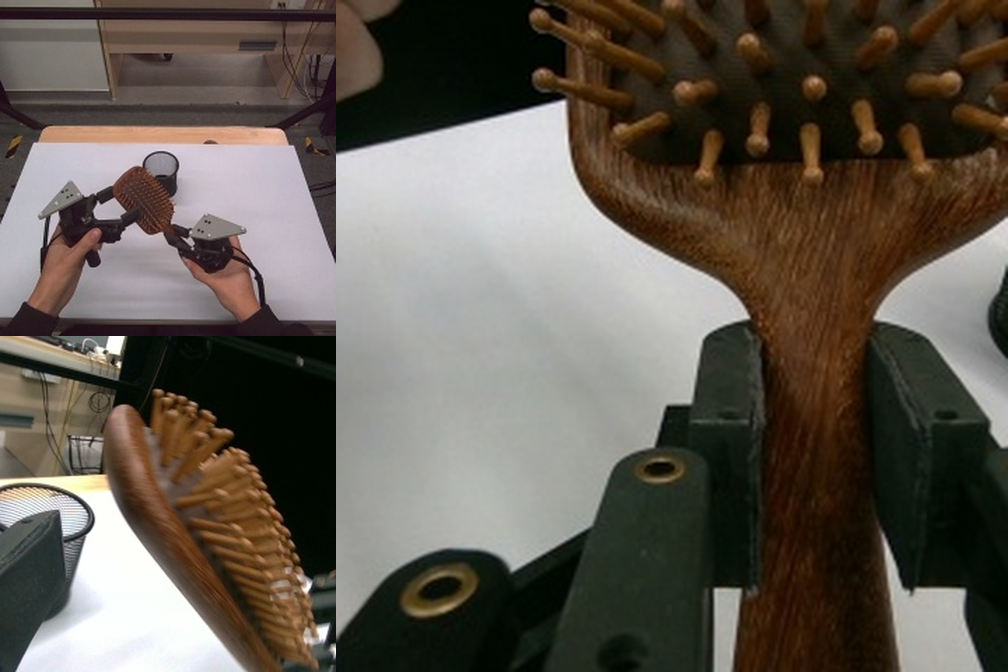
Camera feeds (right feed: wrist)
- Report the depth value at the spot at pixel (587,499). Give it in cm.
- About 22.6 centimetres.
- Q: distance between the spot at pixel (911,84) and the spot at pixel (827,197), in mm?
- About 20 millimetres.
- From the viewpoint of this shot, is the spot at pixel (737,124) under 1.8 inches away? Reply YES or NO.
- NO.
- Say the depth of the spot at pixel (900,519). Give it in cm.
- About 7.4 centimetres.
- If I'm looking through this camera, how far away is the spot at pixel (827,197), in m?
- About 0.087 metres.
